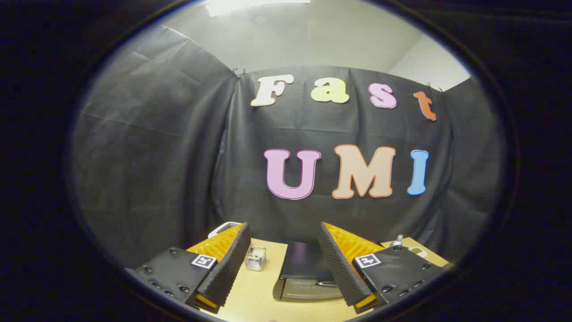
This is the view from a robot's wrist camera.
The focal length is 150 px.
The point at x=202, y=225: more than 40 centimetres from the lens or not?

Yes.

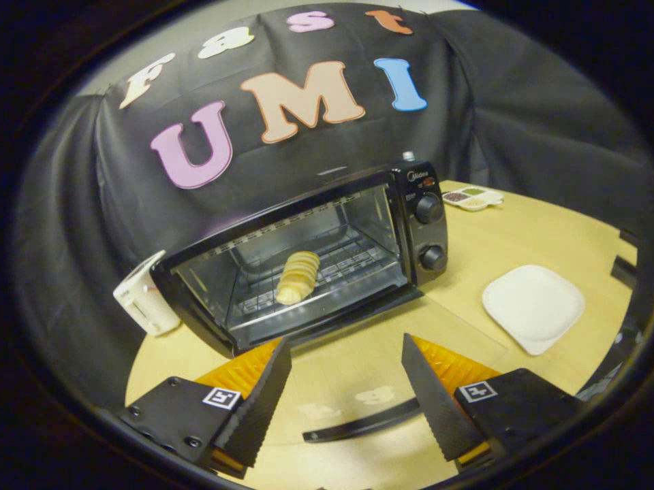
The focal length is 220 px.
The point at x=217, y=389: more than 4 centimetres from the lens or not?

Yes.

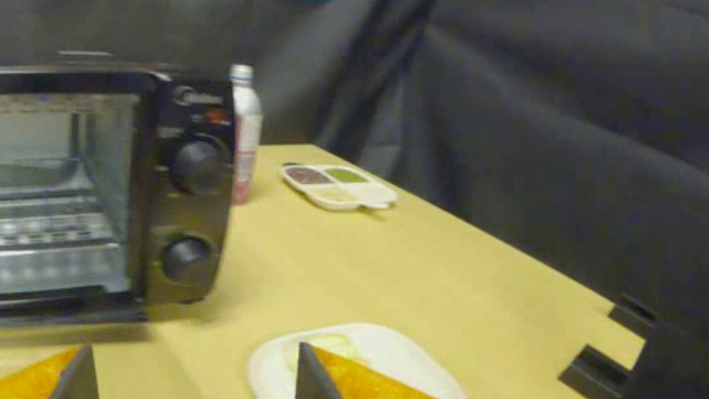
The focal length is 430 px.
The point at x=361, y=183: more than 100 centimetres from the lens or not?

No.

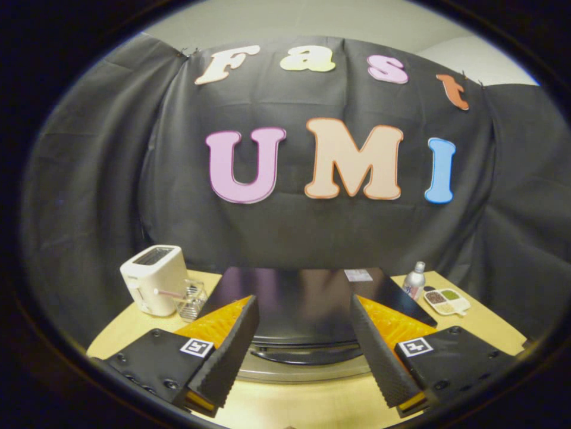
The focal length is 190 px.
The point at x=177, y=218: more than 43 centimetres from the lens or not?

Yes.

